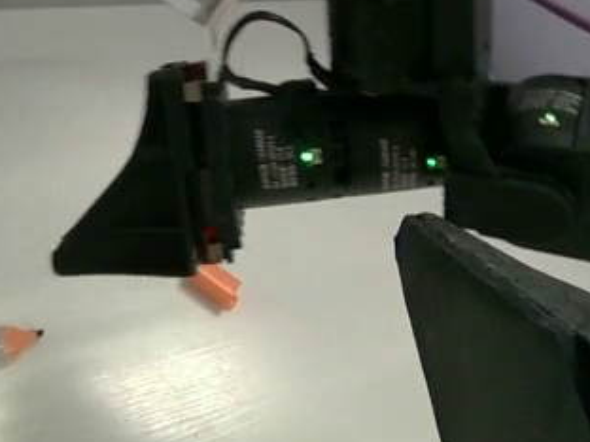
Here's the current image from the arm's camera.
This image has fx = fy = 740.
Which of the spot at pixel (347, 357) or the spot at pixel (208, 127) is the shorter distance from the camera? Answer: the spot at pixel (208, 127)
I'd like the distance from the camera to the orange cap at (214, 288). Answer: 56 cm
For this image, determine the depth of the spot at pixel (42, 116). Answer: 60 cm
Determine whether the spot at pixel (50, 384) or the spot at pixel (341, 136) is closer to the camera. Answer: the spot at pixel (341, 136)
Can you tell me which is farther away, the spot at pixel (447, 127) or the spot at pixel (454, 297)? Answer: the spot at pixel (447, 127)
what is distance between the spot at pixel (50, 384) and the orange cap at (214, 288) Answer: 14 cm
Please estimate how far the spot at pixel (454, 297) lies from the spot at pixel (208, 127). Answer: 20 cm
